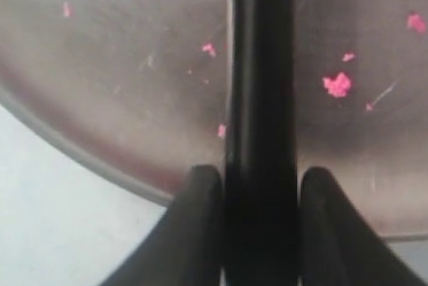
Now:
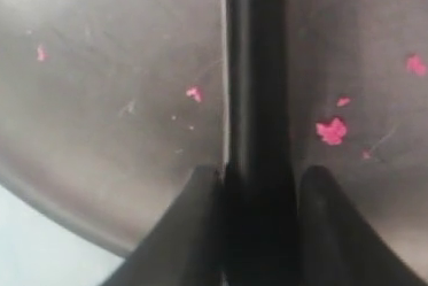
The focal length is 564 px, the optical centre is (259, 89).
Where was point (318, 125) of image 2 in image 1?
[324, 79]
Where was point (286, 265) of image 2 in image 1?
on the gripper
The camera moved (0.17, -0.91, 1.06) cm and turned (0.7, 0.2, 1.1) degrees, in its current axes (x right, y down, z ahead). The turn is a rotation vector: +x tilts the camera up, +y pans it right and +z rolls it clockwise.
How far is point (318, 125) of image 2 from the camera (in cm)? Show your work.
Same point in image 1: (324, 79)
Lens distortion: small
Corrected for the turn = (324, 79) rotated by (-0.7, -0.2, -1.1) degrees = (322, 85)
Shift in y = 85 - 125 = -40 px
Pixels from centre = 85 - 89 = -4 px
Depth = (focal length * move down - pixels from centre * move ahead) / shift = (564 * (-0.91) - (-4) * 1.06) / (-40) = (-513.24 - (-4.24)) / (-40) = -509 / (-40) = 12.7 cm
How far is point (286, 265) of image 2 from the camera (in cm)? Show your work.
Same point in image 1: it moves with the camera, so can't triangulate
Depth ~ 8.2 cm
